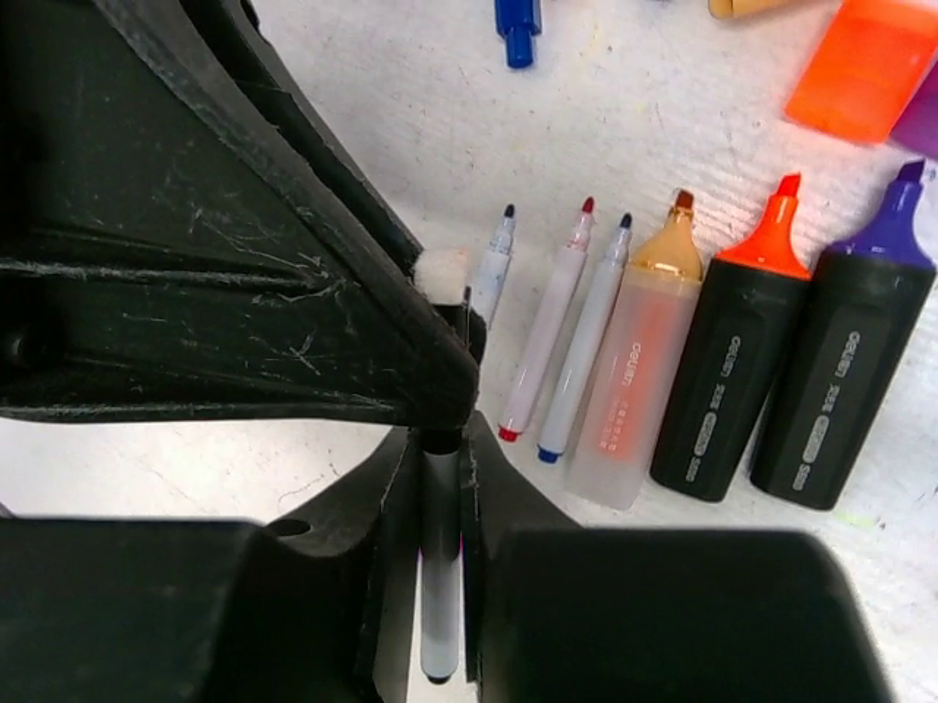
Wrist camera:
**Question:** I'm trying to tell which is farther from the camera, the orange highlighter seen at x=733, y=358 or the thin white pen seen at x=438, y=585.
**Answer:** The more distant is the orange highlighter.

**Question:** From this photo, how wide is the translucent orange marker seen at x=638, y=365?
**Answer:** Probably around 23 mm.

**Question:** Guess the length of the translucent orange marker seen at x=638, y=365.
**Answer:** It's about 103 mm long.

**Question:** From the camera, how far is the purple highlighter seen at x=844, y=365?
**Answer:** It's about 157 mm away.

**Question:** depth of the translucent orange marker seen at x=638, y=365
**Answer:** About 179 mm from the camera.

